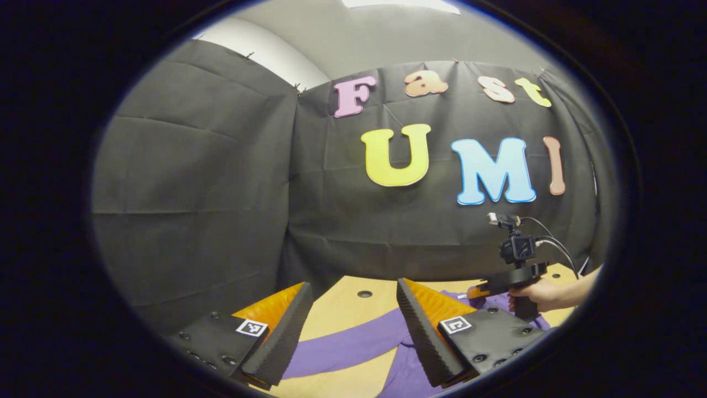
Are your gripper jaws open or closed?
They are open.
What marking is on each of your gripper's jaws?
Each jaw has a square black-and-white marker tag on it.
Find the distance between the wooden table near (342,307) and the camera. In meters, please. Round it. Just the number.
0.51
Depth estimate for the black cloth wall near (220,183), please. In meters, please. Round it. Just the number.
0.66
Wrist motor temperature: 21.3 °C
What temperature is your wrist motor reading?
The wrist motor is reading 21.3 °C.
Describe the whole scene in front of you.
A light wooden table with purple fabric on it stands in front of black cloth hangings. Colourful letters on the cloth spell "Fast UMI". On the right, a hand holds a black device with a camera and cables, and two gripper jaws with orange parts reach in from the bottom.
